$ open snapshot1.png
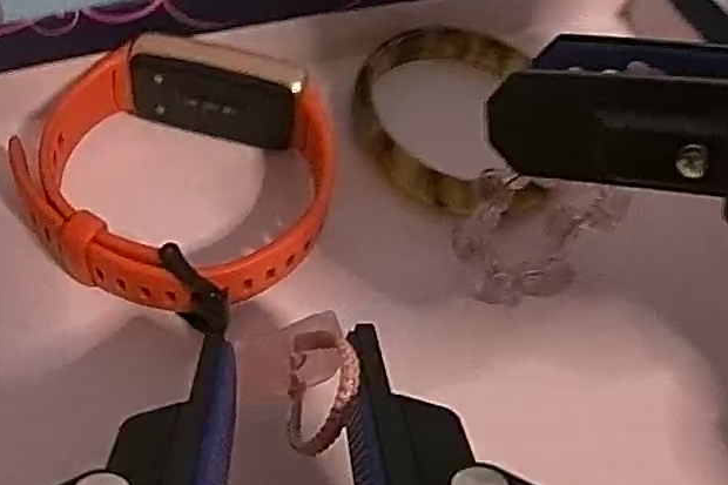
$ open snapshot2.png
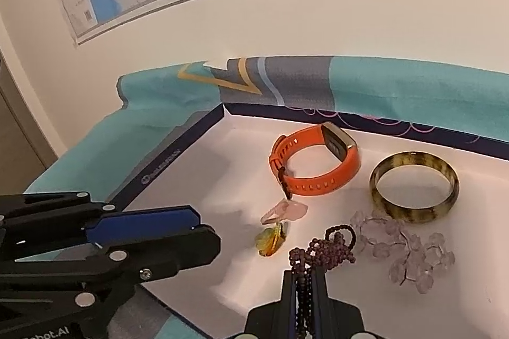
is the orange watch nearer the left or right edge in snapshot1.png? Left.
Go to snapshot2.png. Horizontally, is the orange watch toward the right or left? Right.
